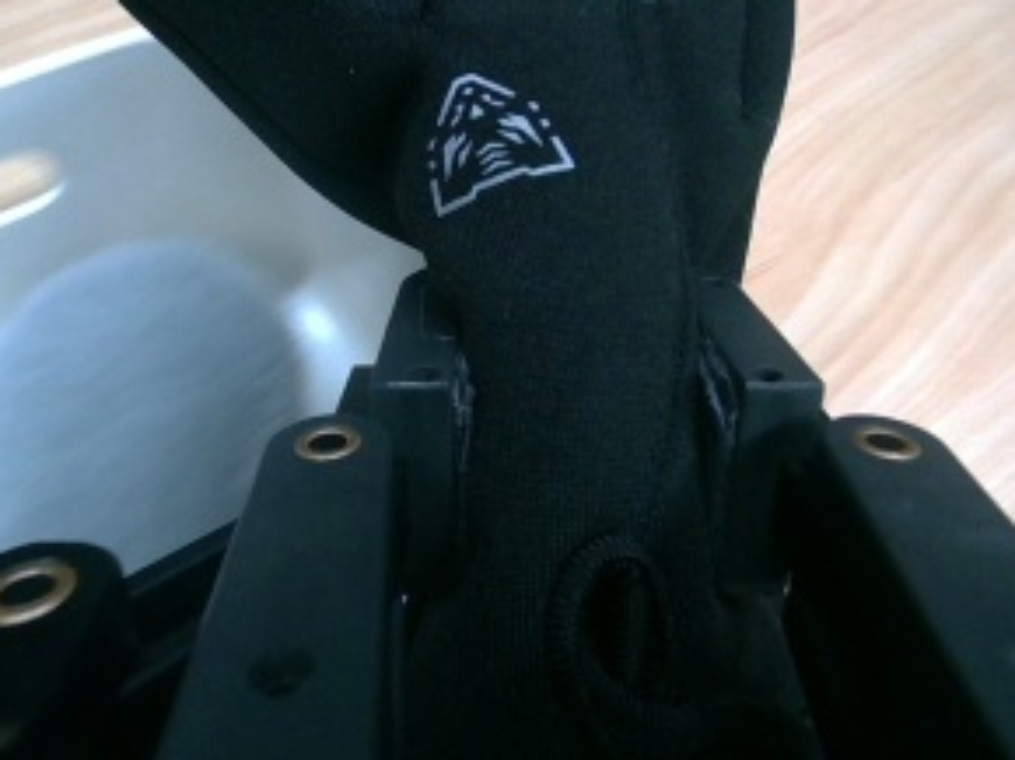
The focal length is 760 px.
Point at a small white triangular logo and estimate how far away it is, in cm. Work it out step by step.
Pixel: (498, 141)
Edge pixels: (428, 154), (543, 112)
Apparent size = sqrt((543 - 428)^2 + (154 - 112)^2) = 122 px
True size: about 1.5 cm
Depth = focal length * true size / apparent size = 760 * 1.5 / 122 = 9.3 cm
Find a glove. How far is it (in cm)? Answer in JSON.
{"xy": [558, 271], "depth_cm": 8.9}
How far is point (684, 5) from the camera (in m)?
0.104
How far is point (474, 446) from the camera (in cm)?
8.6
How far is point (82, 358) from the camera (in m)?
0.229
